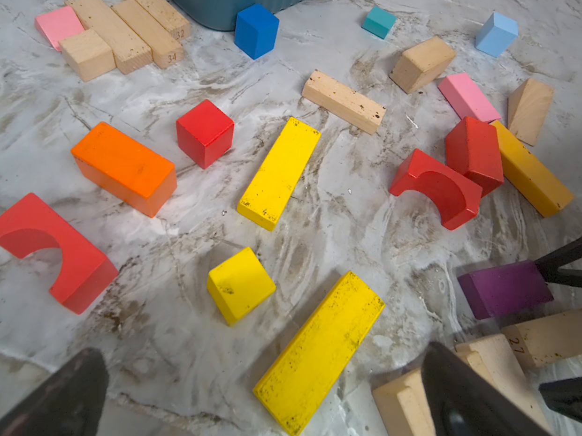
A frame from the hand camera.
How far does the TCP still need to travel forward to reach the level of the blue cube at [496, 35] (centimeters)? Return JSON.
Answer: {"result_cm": 33.5}
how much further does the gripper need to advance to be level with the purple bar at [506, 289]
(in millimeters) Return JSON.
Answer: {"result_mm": 99}
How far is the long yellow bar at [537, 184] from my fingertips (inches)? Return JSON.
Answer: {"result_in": 11.6}
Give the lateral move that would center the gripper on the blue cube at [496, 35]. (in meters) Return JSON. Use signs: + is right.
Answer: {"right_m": 0.269}
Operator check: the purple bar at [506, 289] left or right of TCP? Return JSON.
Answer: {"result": "right"}
